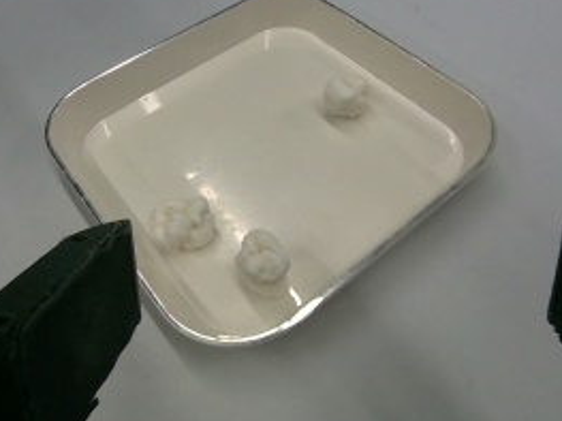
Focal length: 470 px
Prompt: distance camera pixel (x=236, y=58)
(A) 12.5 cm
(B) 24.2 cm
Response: (B)

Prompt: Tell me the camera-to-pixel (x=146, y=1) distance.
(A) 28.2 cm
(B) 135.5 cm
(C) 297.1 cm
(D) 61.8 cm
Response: (A)

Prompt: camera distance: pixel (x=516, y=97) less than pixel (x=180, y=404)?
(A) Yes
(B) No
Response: (B)

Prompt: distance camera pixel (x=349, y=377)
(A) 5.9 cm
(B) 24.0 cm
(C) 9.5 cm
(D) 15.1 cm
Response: (D)

